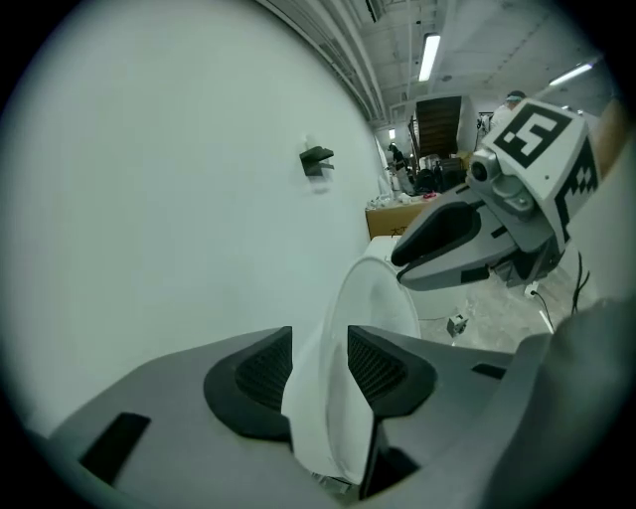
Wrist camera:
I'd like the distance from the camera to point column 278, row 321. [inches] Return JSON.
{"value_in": 16.8}
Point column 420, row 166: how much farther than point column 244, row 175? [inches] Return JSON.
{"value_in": 127.4}
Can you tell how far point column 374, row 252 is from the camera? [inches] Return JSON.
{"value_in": 35.6}
